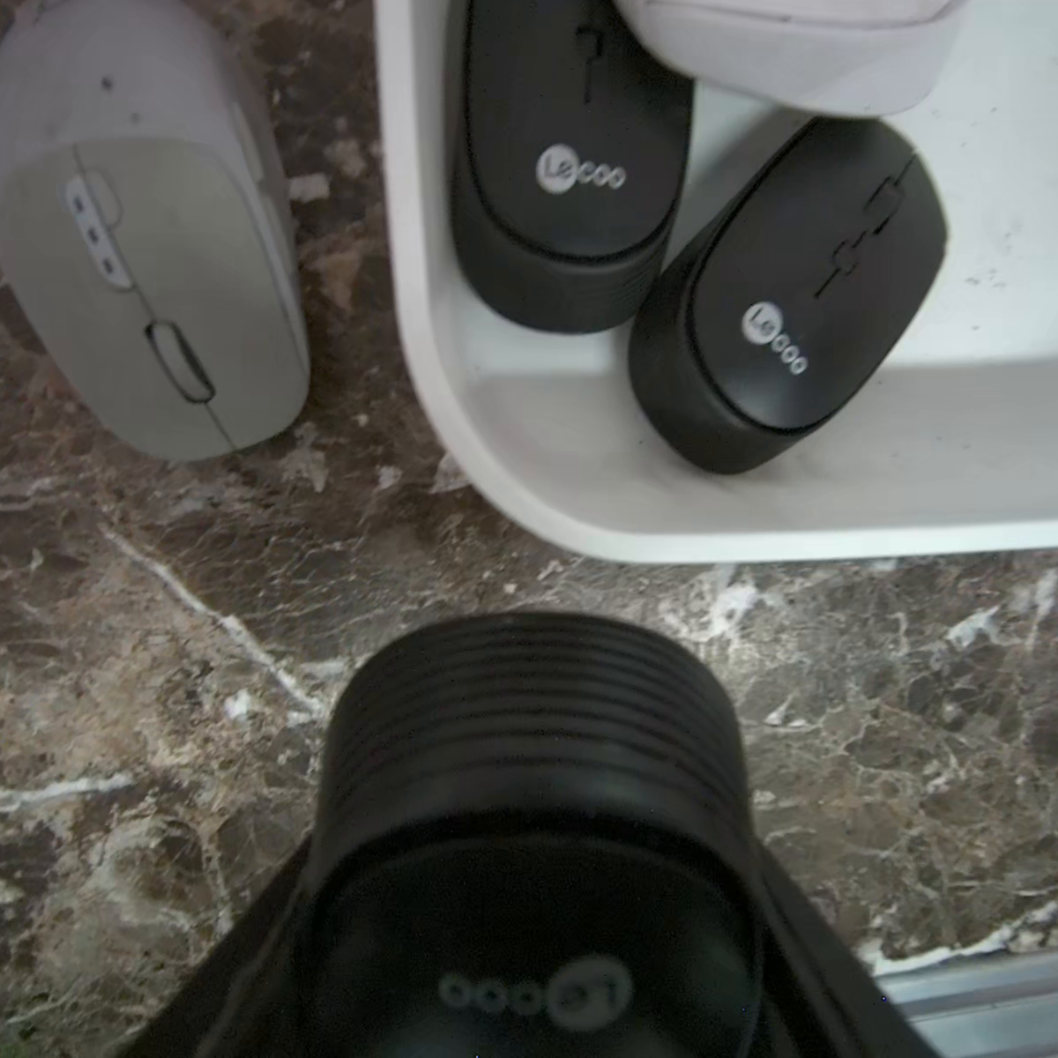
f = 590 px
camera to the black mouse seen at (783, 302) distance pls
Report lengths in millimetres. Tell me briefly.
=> It's roughly 150 millimeters from the lens.
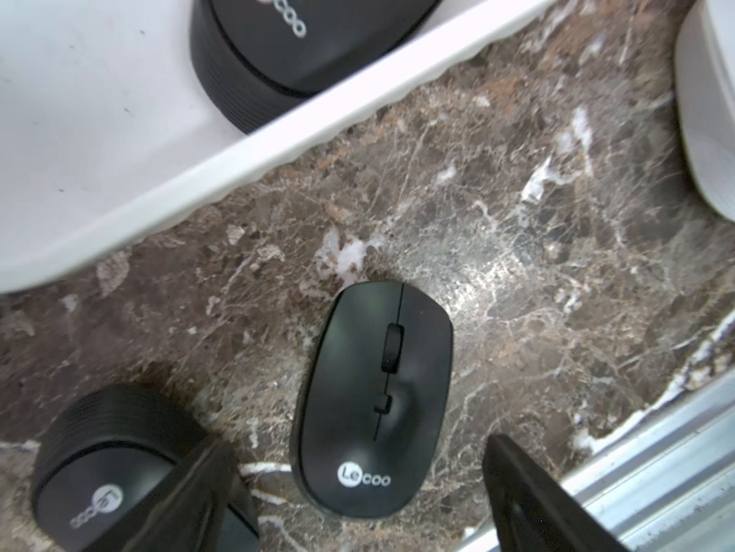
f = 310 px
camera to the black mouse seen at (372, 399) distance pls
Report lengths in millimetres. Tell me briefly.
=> It's roughly 116 millimeters from the lens.
